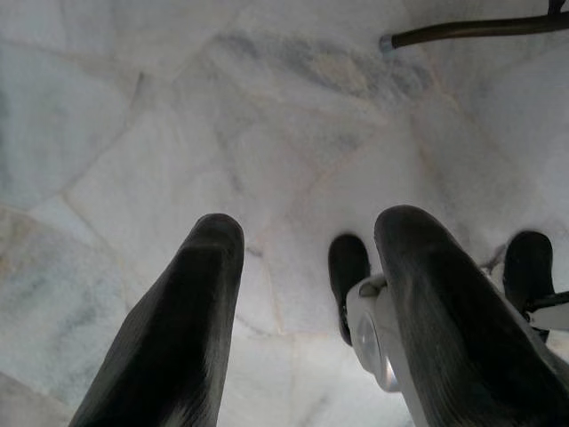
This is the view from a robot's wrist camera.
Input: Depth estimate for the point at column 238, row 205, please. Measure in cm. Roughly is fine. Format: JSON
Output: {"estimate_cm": 66}
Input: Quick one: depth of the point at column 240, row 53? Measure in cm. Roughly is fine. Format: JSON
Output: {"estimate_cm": 66}
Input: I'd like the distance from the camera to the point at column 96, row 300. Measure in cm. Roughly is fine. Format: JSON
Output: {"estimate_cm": 69}
